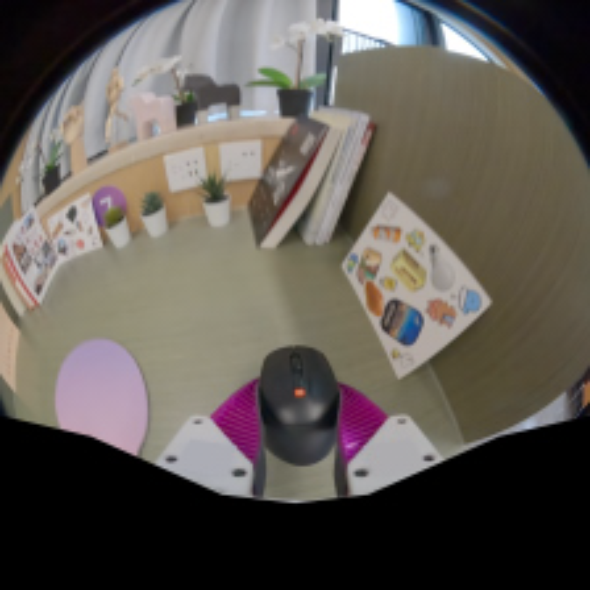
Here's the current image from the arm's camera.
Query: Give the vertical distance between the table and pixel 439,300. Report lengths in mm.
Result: Roughly 95 mm.
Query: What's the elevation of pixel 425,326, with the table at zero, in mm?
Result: Roughly 64 mm.
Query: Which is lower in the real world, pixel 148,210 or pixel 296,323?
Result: Pixel 296,323.
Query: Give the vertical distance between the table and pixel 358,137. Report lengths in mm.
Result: Roughly 210 mm.
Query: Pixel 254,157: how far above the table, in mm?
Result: Roughly 126 mm.
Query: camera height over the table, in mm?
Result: Roughly 261 mm.
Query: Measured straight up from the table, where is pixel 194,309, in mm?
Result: Roughly 0 mm.
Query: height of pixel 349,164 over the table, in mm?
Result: Roughly 159 mm.
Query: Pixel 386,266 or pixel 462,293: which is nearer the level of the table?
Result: Pixel 386,266.
